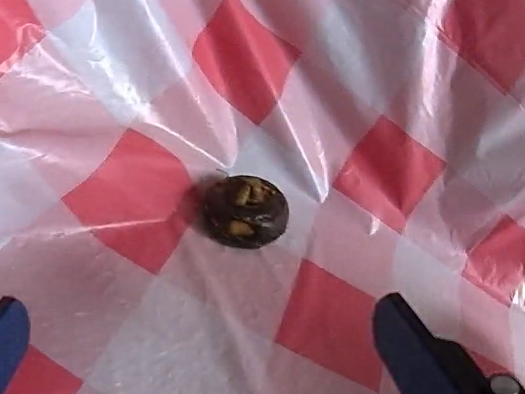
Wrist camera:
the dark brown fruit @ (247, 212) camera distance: 8 inches
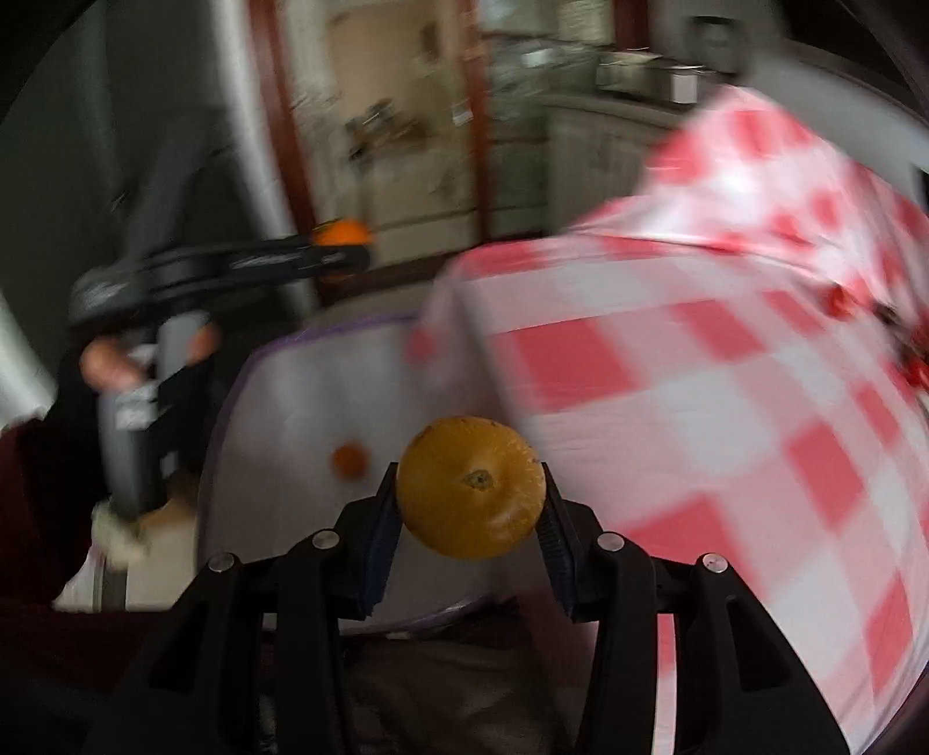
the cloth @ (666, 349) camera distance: 7 inches
